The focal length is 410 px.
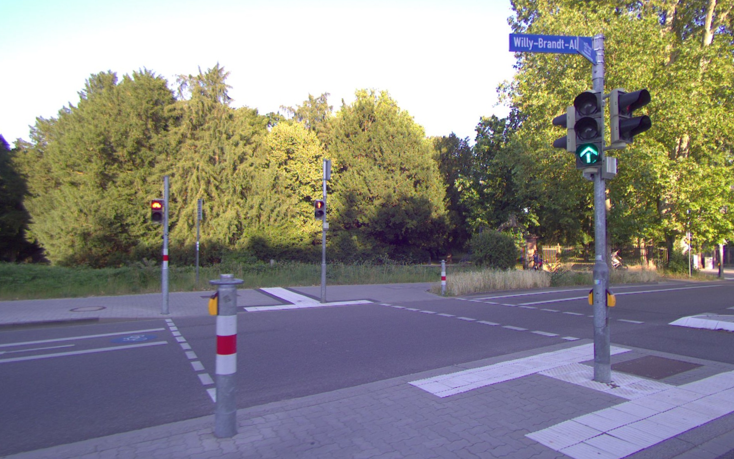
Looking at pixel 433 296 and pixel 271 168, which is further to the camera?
pixel 271 168

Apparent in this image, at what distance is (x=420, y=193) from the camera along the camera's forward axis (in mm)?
34471

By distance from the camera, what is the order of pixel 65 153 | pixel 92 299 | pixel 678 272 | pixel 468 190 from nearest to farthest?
pixel 92 299
pixel 678 272
pixel 65 153
pixel 468 190

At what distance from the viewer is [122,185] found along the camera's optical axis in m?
30.8

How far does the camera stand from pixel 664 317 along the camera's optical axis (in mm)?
8839

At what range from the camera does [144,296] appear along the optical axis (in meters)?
12.2

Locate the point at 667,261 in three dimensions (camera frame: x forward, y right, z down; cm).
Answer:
(2731, 2003, 204)

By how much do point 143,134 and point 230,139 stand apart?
23.6 feet

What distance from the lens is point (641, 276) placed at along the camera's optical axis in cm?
2178

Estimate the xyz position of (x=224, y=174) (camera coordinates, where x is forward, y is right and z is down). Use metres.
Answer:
(31.40, -10.99, -4.07)

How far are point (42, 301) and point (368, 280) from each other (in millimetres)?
12138

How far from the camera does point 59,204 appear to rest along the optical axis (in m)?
29.0

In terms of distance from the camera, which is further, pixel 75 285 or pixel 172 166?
pixel 172 166

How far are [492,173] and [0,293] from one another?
4022 cm

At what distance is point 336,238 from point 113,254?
1636 centimetres

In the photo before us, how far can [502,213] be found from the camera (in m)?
43.9

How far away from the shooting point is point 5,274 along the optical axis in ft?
42.4

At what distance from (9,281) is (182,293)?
17.5 ft

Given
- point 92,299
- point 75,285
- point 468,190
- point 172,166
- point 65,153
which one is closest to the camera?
point 92,299

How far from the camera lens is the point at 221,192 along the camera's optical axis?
106 ft

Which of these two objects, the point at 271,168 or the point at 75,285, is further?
the point at 271,168

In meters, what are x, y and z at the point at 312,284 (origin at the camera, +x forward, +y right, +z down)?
(16.61, -2.24, 2.16)

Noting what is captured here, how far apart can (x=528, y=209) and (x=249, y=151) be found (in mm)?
29664
